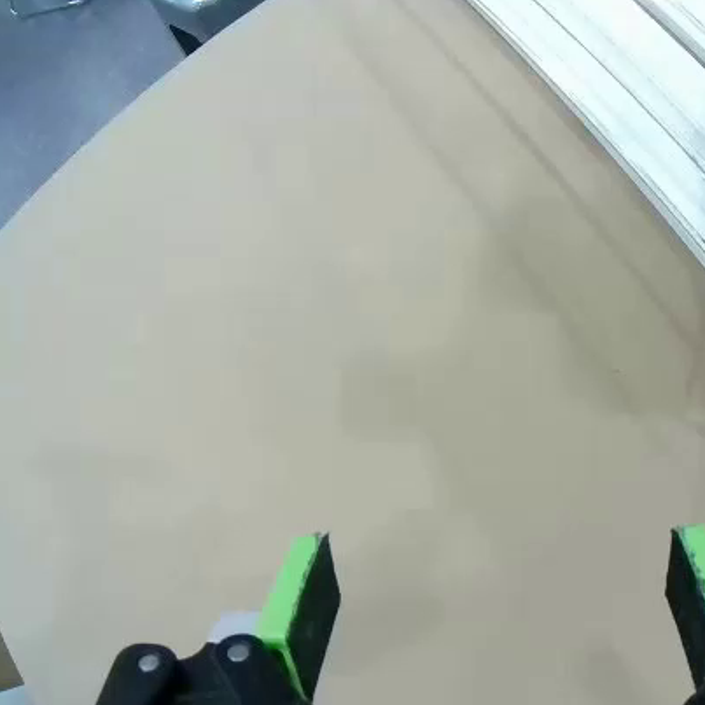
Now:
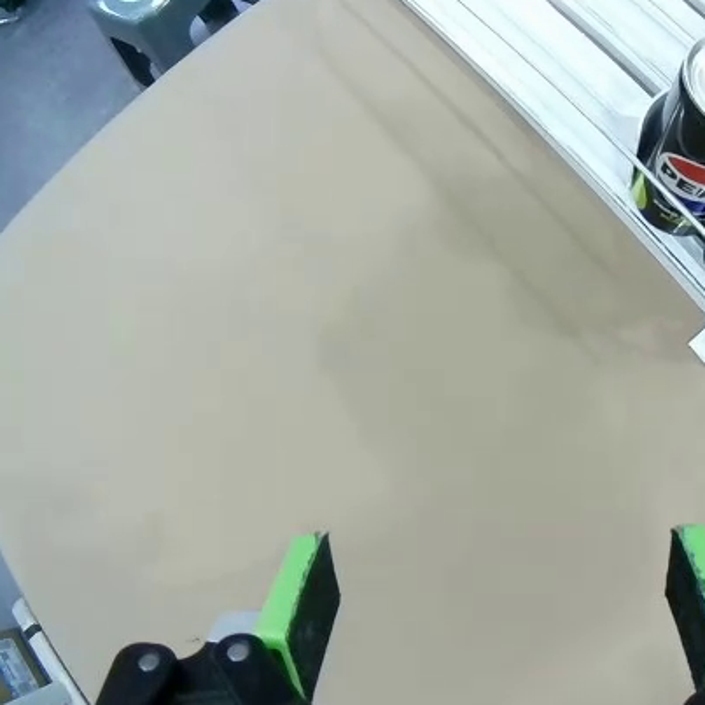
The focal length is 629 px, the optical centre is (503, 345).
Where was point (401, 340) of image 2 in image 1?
[422, 401]
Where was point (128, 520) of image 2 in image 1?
[102, 568]
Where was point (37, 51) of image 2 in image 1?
[101, 35]
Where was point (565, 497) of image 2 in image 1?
[606, 611]
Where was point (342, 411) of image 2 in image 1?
[344, 481]
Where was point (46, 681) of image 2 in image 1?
hidden
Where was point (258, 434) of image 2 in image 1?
[245, 495]
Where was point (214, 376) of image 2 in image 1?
[202, 420]
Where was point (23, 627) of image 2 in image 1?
hidden
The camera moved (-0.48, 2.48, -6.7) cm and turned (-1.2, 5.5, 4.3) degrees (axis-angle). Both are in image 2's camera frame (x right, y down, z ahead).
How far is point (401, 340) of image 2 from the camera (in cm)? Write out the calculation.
Match in image 1: (422, 401)
Lens distortion: small
Without the rotation = (422, 401) rotated by (1.2, -5.5, -4.3) degrees = (364, 397)
Disparity in y = 397 - 340 = 57 px
Pixels from centre = 397 - 345 = 52 px
Depth = (focal length × move down - pixels from centre × move ahead) / disparity = (629 × 2.48 - 52 × (-6.7)) / 57 = (1559.92 - (-348.4)) / 57 = 1908.32 / 57 = 33.5 cm
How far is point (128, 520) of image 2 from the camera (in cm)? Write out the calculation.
Match in image 1: (102, 568)
Lens distortion: too large to triangulate
Depth ≈ 32.0 cm
